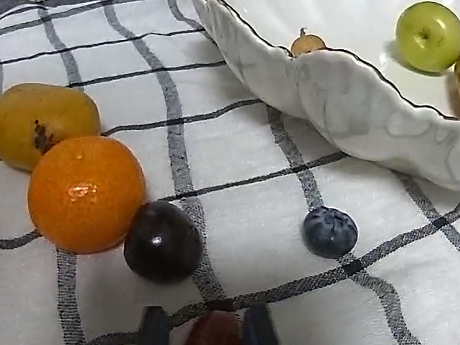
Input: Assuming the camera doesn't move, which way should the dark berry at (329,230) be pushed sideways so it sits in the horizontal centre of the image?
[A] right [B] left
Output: [B]
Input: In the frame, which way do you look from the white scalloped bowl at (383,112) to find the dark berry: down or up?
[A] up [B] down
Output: [B]
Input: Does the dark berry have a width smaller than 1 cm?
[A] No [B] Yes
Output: [A]
